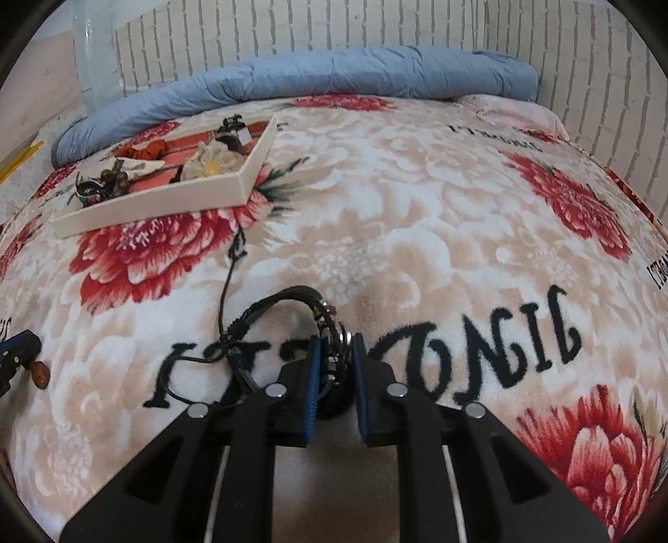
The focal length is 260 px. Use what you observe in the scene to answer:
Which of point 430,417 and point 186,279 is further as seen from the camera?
point 186,279

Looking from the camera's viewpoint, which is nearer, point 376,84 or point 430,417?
point 430,417

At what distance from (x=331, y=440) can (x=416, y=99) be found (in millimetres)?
840

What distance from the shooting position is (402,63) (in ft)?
1.873

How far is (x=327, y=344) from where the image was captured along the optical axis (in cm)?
12.1

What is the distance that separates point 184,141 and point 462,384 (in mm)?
513

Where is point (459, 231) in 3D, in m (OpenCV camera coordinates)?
(0.101, -0.034, 0.190)

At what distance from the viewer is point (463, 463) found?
0.049m

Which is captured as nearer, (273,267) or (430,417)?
(430,417)

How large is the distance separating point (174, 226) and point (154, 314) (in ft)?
0.343

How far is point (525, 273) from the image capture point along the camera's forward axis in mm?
159

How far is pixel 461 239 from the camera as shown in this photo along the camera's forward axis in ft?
0.602

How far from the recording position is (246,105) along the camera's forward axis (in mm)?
582

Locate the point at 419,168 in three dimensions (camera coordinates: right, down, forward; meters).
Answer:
(0.097, -0.120, 0.265)

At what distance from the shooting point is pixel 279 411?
69 mm

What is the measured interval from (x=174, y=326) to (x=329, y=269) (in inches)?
4.34

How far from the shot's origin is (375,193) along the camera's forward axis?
0.228m
